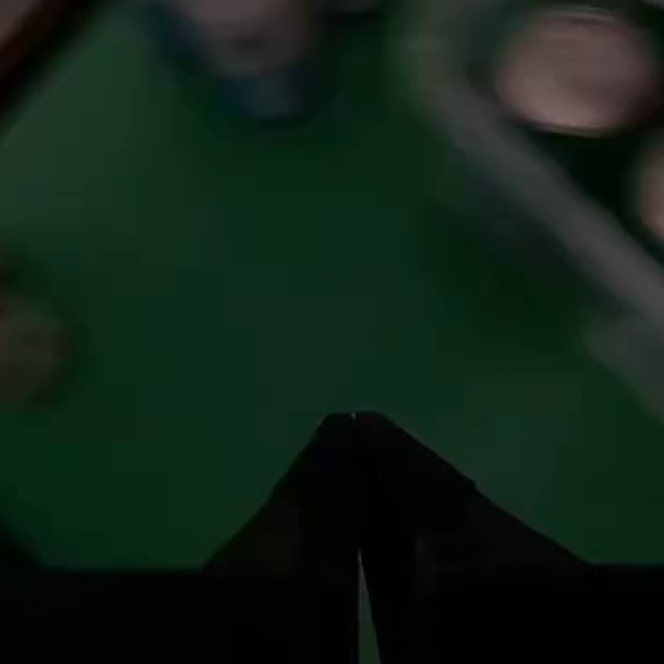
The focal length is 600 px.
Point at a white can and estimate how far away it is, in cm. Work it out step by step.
Pixel: (576, 83)
Endpoints: (497, 71), (661, 71)
Apparent span = 661 - 497 = 164 px
Real span ≈ 6.7 cm
Distance = focal length * real span / apparent span = 600 * 6.7 / 164 = 24.5 cm
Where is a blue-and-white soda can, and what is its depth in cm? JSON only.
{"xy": [253, 34], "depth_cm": 28.6}
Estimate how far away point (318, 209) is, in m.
0.377
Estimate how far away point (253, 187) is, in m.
0.384
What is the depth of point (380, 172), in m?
0.375
